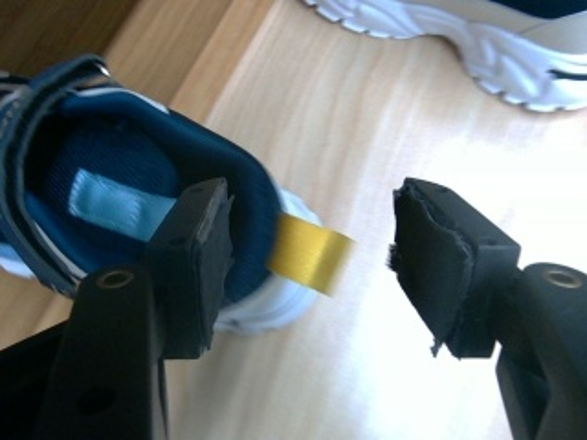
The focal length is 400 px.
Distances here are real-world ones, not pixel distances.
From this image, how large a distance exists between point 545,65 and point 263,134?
15.8cm

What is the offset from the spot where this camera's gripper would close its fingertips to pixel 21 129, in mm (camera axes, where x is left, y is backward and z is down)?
(98, -29, -27)

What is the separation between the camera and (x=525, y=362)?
7.3 centimetres

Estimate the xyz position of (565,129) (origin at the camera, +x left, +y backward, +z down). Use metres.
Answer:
(-0.162, -0.237, -0.054)

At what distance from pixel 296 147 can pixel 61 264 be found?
0.141m

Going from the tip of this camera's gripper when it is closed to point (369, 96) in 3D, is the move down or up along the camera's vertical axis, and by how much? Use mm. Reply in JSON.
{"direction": "up", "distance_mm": 71}

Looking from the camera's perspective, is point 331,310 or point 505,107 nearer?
point 331,310

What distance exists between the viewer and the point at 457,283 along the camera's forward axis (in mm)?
82

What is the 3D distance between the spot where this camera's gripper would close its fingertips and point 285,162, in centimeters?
13.0

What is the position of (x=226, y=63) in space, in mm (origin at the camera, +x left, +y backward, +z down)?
(42, -247, -98)

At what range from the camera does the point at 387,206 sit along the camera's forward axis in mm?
228

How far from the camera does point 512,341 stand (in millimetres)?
77

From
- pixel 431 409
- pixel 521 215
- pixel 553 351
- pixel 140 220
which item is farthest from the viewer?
pixel 521 215

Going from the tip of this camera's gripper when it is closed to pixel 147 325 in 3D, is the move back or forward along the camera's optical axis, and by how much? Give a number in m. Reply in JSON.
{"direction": "back", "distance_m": 0.045}

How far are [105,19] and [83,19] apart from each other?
0.015 meters

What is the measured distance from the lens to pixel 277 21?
0.838 feet

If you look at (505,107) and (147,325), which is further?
(505,107)

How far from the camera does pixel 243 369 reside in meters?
0.209

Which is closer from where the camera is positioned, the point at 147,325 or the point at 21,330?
the point at 147,325

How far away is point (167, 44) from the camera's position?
0.250 metres

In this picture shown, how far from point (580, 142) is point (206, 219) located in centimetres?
24.3

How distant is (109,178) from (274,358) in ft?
0.405

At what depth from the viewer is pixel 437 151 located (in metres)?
0.235

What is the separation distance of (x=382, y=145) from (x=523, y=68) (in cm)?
8.6

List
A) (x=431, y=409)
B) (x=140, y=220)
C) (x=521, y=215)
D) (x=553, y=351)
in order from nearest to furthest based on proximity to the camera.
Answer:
(x=553, y=351)
(x=140, y=220)
(x=431, y=409)
(x=521, y=215)

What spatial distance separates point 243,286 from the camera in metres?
0.130

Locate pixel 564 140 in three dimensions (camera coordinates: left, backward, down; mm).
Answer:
(-160, -235, -47)
